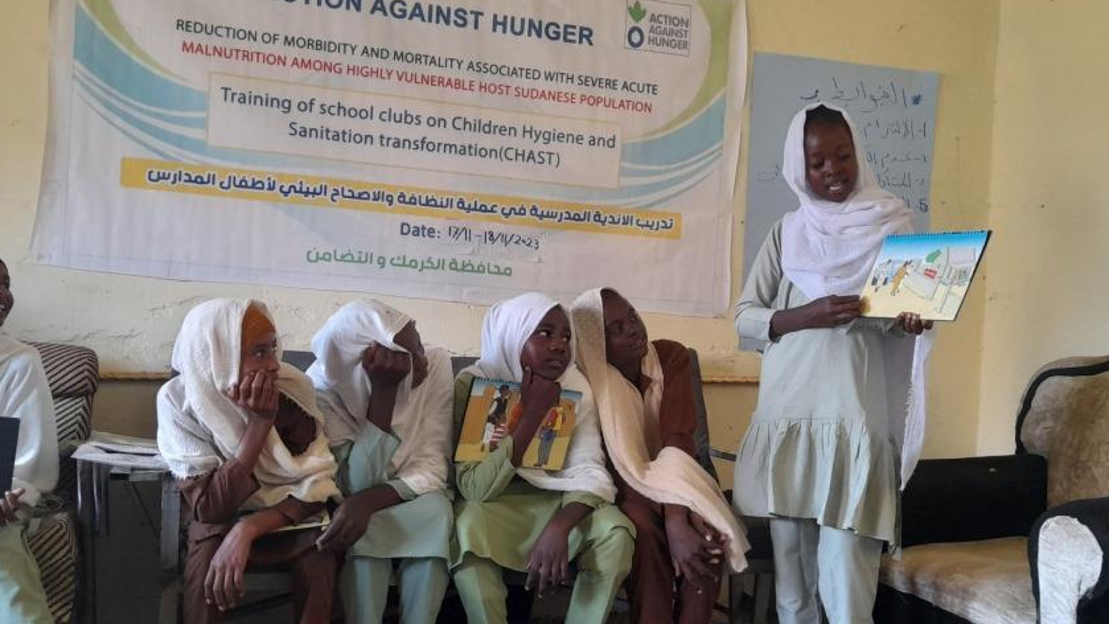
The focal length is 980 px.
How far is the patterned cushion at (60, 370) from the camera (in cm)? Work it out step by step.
Edge pixels: (28, 343), (96, 391)
True size ~ 25.2 cm
Size in the image = sqrt((96 - 28)**2 + (391 - 343)**2) = 83 px
Distance = focal length * true size / size in the image = 980 * 25.2 / 83 = 297.5 cm
